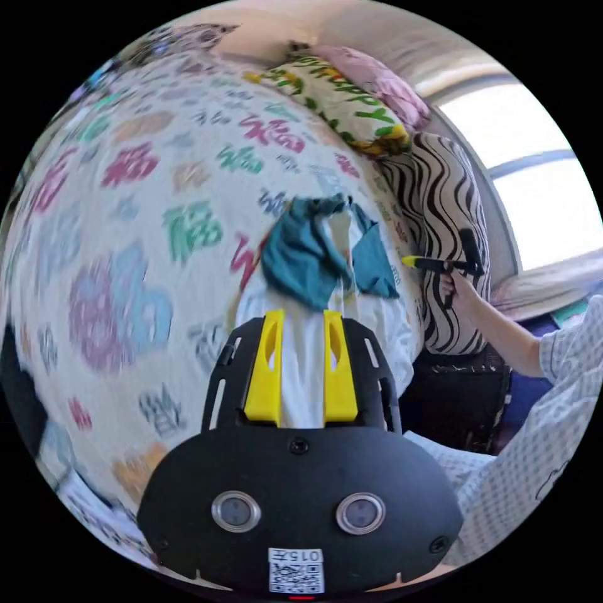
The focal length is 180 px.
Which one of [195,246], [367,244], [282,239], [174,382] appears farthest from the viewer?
[367,244]

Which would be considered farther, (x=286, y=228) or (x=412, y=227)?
(x=412, y=227)

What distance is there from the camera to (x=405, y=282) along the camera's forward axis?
0.602m

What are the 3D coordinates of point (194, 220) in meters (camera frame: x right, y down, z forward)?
(-0.184, -0.147, 0.241)

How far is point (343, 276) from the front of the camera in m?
0.360

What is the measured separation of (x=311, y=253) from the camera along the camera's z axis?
12.95 inches

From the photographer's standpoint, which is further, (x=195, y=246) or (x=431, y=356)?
(x=431, y=356)

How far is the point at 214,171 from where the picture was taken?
0.861 feet

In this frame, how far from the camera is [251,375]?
0.246 ft

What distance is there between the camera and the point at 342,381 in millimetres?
73

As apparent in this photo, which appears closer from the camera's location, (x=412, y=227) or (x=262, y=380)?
(x=262, y=380)

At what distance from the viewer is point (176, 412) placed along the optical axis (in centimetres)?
19.0

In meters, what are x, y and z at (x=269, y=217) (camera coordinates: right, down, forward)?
(-0.067, -0.174, 0.312)

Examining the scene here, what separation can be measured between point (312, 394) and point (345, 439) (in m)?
0.293

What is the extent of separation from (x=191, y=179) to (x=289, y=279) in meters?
0.276

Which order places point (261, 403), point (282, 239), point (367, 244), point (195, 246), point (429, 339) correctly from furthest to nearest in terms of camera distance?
1. point (429, 339)
2. point (367, 244)
3. point (282, 239)
4. point (195, 246)
5. point (261, 403)

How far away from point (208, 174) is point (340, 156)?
1.745ft

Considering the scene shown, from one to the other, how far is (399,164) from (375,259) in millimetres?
707

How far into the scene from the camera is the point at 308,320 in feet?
1.073

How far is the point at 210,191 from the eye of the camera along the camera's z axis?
0.843ft

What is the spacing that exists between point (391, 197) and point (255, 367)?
3.238 ft

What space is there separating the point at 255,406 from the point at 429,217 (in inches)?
32.78

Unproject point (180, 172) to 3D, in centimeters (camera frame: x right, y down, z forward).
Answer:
(-23.8, -26.0, 22.7)
